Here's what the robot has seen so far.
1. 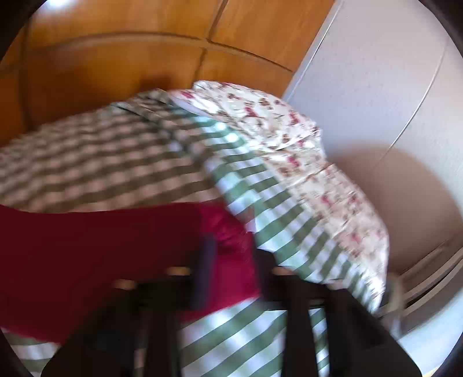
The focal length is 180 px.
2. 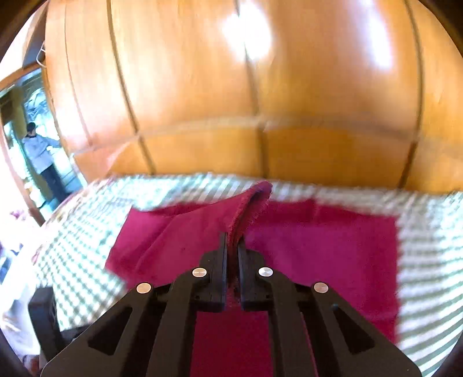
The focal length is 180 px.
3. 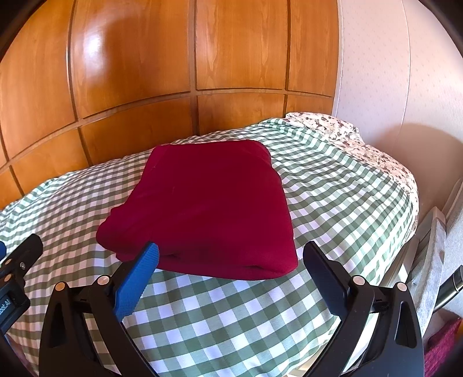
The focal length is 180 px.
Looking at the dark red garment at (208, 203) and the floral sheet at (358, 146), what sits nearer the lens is the dark red garment.
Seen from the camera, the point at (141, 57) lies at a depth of 35.2 cm.
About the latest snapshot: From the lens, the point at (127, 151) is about 49.8 cm away.
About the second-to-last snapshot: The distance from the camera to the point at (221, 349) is 15.6 cm.
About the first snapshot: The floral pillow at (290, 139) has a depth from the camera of 38.9 cm.
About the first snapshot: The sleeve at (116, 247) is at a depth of 13.8 cm.
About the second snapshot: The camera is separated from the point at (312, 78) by 26.1 cm.
